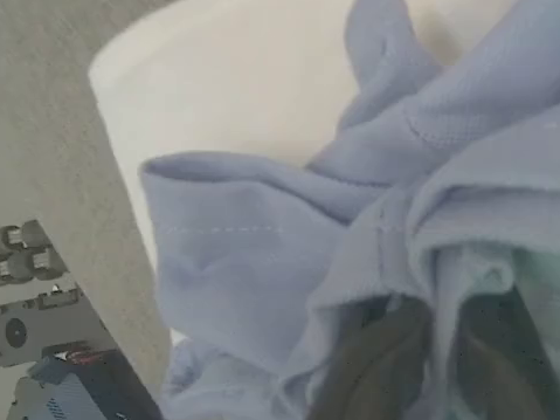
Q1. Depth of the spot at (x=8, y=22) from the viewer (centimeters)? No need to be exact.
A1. ~23cm

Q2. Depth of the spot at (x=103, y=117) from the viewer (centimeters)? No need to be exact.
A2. ~21cm

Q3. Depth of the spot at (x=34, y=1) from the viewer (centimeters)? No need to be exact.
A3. ~23cm

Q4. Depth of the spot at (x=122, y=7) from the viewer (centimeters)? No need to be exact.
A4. ~20cm

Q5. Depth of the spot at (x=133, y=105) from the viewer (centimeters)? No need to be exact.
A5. ~20cm

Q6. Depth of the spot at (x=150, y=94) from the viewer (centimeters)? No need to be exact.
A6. ~19cm

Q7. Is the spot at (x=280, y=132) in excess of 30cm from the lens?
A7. No

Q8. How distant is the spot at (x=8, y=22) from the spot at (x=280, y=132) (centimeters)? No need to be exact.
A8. ~13cm

